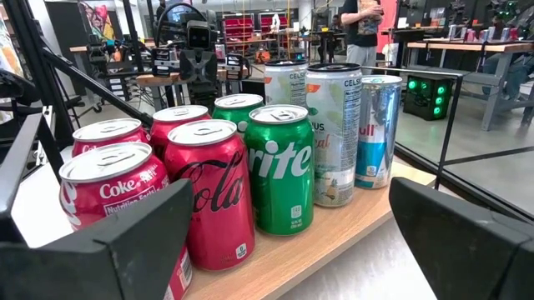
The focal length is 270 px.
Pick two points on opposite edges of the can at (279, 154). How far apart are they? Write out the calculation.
Actual size ≈ 13.0 cm
Edge pixels: (279, 105), (279, 234)
Apparent size = 234 - 105 = 129 px
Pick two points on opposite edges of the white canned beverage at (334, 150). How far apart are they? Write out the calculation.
Actual size ≈ 15.8 cm
Edge pixels: (334, 64), (334, 206)
Apparent size = 206 - 64 = 142 px
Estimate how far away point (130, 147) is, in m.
0.193
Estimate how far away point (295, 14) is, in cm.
475.2
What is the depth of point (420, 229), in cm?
8.8
